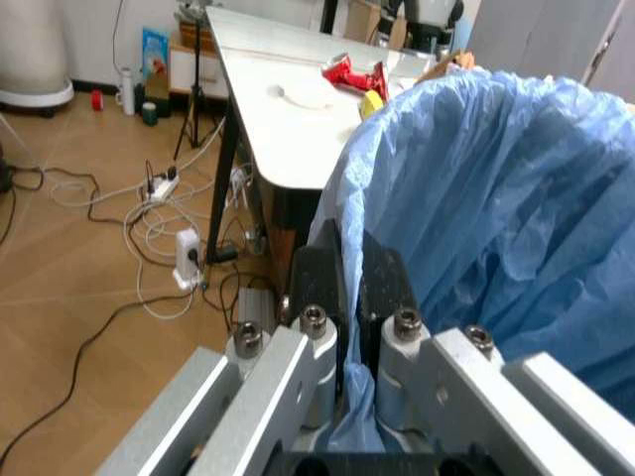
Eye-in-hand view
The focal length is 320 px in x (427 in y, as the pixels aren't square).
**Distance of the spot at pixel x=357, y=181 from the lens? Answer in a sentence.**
In this image, the depth of the spot at pixel x=357, y=181 is roughly 10.4 centimetres.

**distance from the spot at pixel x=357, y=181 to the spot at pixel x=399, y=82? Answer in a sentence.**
The spot at pixel x=357, y=181 and the spot at pixel x=399, y=82 are 69.3 centimetres apart.

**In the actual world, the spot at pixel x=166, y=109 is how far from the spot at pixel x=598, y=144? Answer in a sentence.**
Measured point to point, the spot at pixel x=166, y=109 and the spot at pixel x=598, y=144 are 240.1 centimetres apart.

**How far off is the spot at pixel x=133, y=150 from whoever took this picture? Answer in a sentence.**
Measured from the camera, the spot at pixel x=133, y=150 is 182.6 centimetres away.

